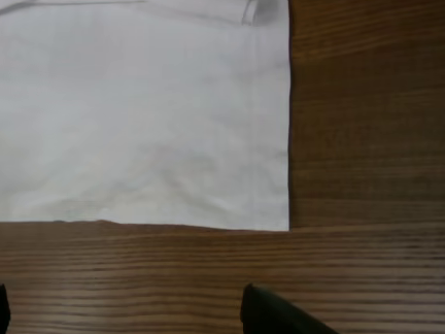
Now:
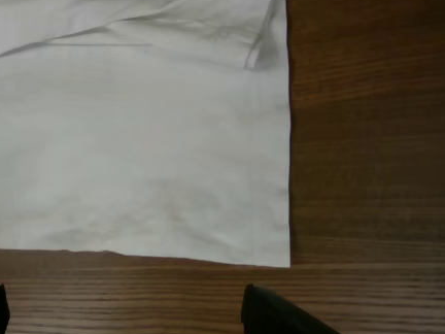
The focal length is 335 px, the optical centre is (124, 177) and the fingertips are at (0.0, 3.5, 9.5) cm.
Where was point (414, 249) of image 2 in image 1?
[416, 209]
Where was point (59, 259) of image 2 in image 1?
[53, 229]
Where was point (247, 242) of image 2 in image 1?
[246, 207]
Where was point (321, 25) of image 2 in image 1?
out of view
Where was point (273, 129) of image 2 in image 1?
[272, 88]
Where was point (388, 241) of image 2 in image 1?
[389, 202]
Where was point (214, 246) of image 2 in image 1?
[213, 212]
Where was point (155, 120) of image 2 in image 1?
[149, 83]
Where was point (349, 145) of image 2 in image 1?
[351, 103]
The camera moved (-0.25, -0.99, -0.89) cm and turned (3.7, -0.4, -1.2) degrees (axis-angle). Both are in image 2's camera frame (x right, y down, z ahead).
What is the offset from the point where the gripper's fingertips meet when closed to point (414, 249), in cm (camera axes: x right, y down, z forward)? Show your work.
Same point in image 1: (416, 209)
Lens distortion: small, but the shift is too small to rely on once the turn is undone
Depth by eye ≈ 23.3 cm
Right of the camera ≈ 20.4 cm
Down from the camera ≈ 5.1 cm
Offset = (right, down, depth) - fingertips = (20.4, 5.1, 23.3) - (0.0, 3.5, 9.5) = (20.4, 1.6, 13.8) cm
Would the fingertips close on that exact spot? no
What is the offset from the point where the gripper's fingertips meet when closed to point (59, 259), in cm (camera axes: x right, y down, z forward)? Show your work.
Same point in image 1: (53, 229)
Lens distortion: small
Without the rotation = (53, 229) rotated by (-3.7, 0.4, 1.2) degrees = (53, 250)
Parallax in y = 250 - 259 = -9 px, too small to triangulate
Depth by eye ≈ 31.6 cm
Right of the camera = (x - centre x) * depth / focal length = (59 - 124) * 31.6 / 335 = -6.1 cm
Down from the camera = (y - centre y) * depth / focal length = (259 - 177) * 31.6 / 335 = 7.7 cm
Offset = (right, down, depth) - fingertips = (-6.1, 7.7, 31.6) - (0.0, 3.5, 9.5) = (-6.1, 4.2, 22.1) cm
Would the fingertips close on that exact spot? no
